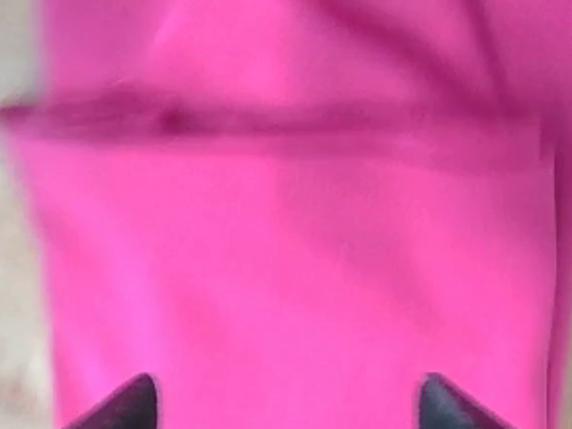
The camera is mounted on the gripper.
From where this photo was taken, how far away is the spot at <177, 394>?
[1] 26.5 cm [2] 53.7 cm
[1]

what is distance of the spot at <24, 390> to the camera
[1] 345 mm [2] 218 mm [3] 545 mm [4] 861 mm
[1]

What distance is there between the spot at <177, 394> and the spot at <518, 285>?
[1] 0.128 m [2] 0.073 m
[1]

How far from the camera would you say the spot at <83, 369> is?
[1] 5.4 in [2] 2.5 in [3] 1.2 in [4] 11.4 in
[4]

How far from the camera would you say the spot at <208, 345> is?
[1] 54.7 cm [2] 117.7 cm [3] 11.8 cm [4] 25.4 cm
[4]

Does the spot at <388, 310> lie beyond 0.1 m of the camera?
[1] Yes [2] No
[1]

